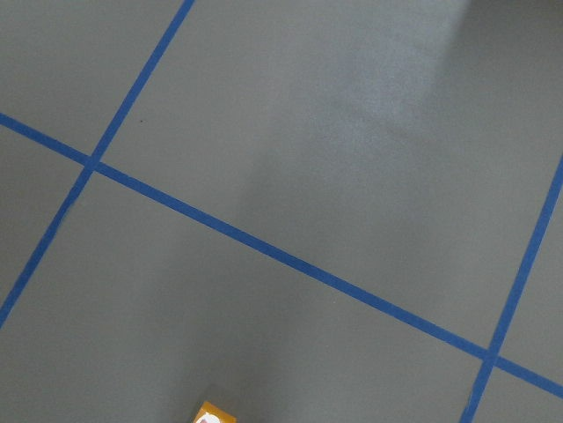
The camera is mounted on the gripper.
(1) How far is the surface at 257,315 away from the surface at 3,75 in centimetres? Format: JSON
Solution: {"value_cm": 33.7}
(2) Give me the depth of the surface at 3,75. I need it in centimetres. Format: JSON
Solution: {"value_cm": 39.4}
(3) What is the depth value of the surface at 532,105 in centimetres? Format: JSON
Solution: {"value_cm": 39.1}
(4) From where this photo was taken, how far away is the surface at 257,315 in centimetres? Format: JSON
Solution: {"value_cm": 35.8}
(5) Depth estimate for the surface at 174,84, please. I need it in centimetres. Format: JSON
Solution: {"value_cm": 39.4}
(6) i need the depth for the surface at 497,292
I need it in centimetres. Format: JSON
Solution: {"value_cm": 36.2}
